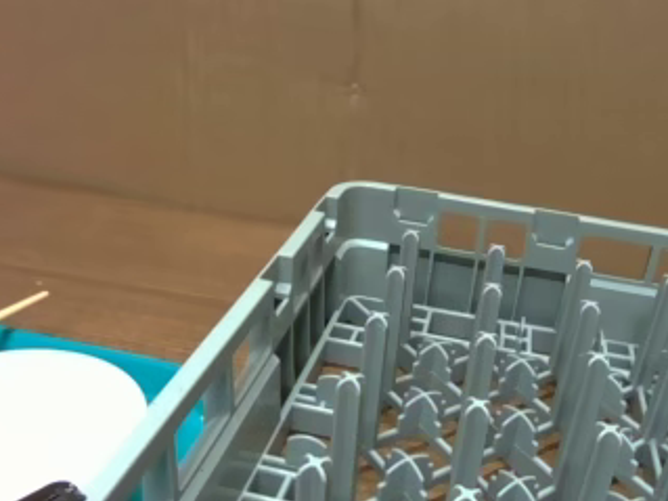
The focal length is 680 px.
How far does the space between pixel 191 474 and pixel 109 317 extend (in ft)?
0.83

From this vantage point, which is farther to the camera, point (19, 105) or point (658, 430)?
point (19, 105)

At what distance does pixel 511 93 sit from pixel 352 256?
207mm

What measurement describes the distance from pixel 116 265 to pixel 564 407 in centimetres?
36.1

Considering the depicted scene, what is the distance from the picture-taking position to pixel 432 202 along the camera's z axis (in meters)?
0.45

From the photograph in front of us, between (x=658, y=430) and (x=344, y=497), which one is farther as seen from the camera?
(x=658, y=430)

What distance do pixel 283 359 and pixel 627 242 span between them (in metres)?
0.24

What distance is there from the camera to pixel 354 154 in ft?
1.99

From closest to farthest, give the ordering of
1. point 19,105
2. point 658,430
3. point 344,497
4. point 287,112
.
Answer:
point 344,497
point 658,430
point 287,112
point 19,105

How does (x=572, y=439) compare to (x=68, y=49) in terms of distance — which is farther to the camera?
(x=68, y=49)

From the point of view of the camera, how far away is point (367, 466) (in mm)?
347

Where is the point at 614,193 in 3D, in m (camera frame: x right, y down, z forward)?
(0.240, -0.048, 0.558)

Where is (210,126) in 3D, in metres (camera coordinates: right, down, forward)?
(-0.109, -0.111, 0.635)

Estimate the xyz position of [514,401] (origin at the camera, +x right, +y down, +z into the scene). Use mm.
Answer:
(111, 93, 406)

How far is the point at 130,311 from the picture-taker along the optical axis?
1.628 feet

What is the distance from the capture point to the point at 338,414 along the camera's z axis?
0.29 m

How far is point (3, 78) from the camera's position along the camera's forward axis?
2.209 ft

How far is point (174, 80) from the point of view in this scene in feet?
2.06

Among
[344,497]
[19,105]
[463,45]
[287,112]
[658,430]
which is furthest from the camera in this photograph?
[19,105]

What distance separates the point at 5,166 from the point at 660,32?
2.022ft

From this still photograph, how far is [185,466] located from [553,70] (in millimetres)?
426

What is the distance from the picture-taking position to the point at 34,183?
2.323 ft

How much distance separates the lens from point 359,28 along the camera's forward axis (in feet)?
1.85
